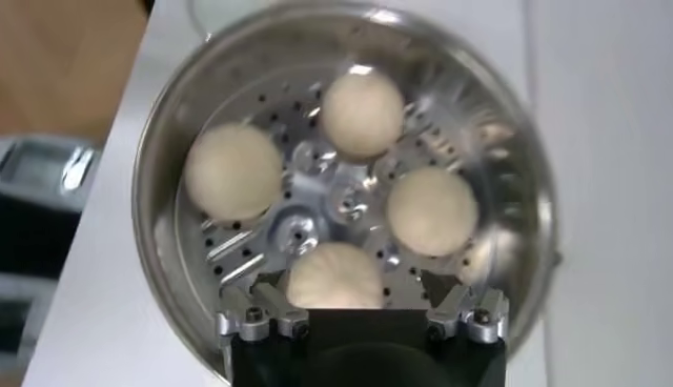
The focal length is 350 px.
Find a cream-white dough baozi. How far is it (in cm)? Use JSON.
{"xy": [235, 160], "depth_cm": 23.9}
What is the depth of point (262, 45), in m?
0.274
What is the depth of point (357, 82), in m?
0.283
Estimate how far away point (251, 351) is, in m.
0.135
